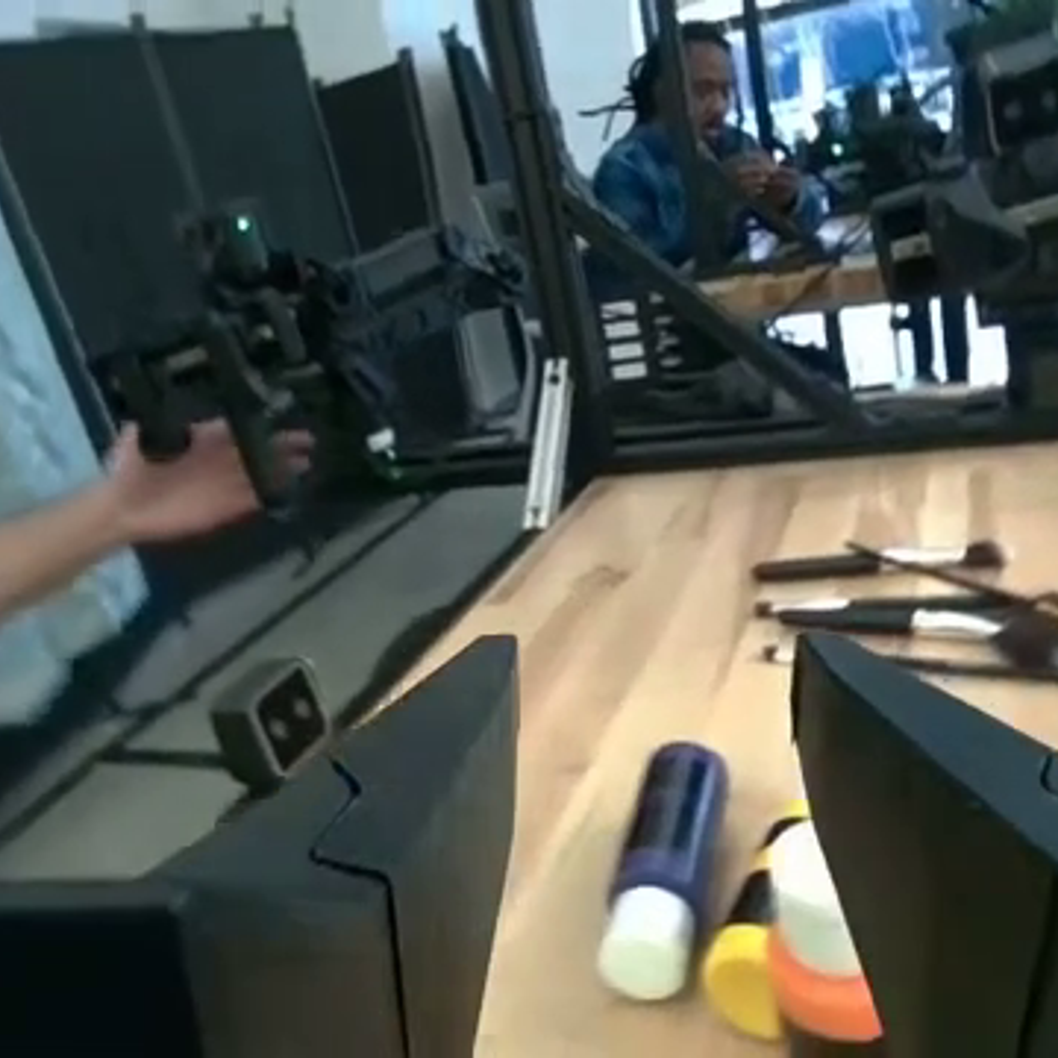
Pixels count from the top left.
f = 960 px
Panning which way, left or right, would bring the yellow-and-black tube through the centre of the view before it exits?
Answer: Right.
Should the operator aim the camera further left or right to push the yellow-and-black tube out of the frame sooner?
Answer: Left.
